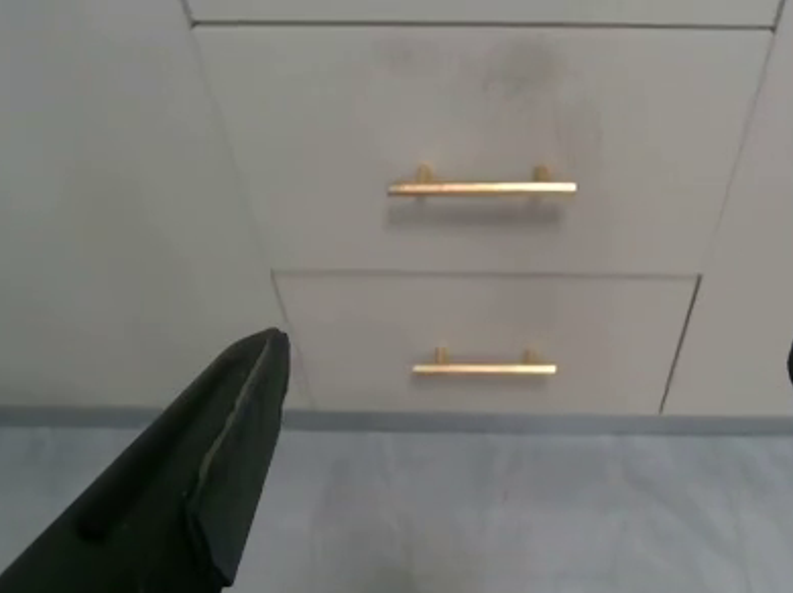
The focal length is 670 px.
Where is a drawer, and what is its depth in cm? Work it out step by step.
Location: (360, 102)
Edges: (232, 148), (736, 151)
Size in pixels = √((736 − 232)² + (151 − 148)²) = 504 px
Actual size ≈ 40.5 cm
Depth = focal length × actual size / size in pixels = 670 × 40.5 / 504 = 53.8 cm
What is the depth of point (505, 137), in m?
0.524
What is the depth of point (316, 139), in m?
0.527
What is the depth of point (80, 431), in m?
0.836
